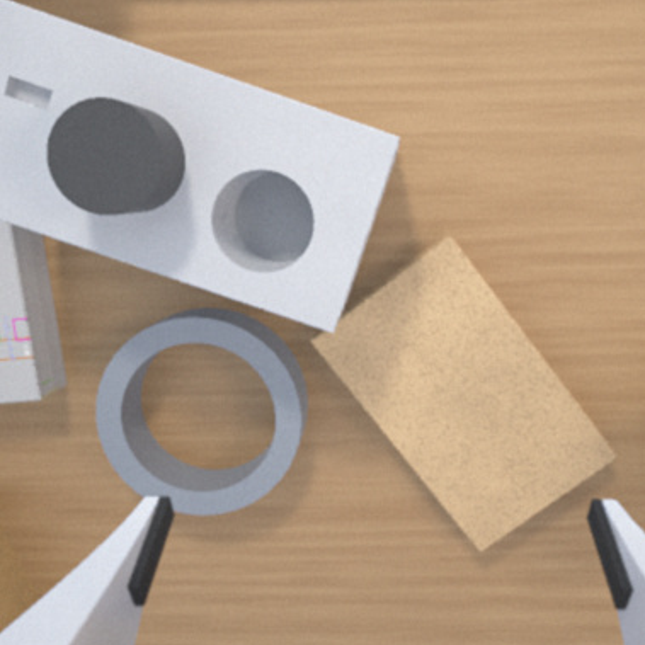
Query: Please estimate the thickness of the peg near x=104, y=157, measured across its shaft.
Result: 0.039 meters
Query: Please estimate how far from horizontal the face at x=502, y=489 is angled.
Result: 0 deg
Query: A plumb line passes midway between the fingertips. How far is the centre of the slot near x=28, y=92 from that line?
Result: 0.170 meters
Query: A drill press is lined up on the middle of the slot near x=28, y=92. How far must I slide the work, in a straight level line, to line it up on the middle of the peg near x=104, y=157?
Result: 0.045 meters
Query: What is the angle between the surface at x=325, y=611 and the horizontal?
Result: 0 deg
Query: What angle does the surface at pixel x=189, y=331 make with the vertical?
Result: 90 deg
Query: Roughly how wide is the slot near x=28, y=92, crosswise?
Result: 0.008 meters
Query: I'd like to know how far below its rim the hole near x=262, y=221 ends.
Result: 0.035 meters
